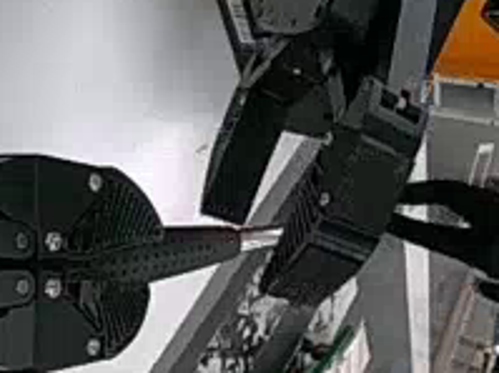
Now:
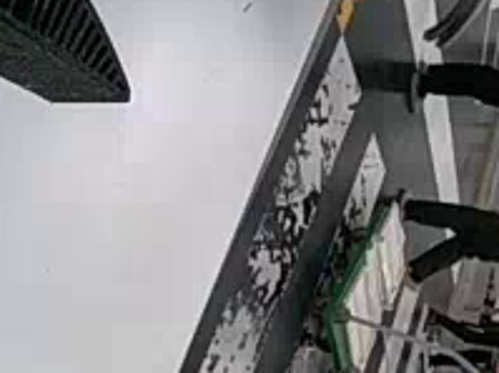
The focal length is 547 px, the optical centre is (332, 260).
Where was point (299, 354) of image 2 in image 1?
out of view
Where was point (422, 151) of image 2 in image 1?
[397, 275]
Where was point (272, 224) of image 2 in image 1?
[230, 331]
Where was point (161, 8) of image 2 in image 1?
[95, 147]
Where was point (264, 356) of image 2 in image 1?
out of view
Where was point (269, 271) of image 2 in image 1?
out of view
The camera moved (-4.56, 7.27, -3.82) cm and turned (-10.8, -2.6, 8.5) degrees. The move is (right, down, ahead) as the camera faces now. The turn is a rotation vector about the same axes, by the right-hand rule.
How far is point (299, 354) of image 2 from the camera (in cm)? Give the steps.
In image 1: out of view, so can't triangulate
Depth ≈ 280.7 cm
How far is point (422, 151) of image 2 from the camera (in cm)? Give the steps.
In image 1: (397, 275)
Lens distortion: small
Without the rotation = (397, 275) rotated by (10.8, 2.6, -8.5) degrees = (417, 159)
Parallax in y = 159 − 151 = 8 px, too small to triangulate
Depth ≈ 432.4 cm
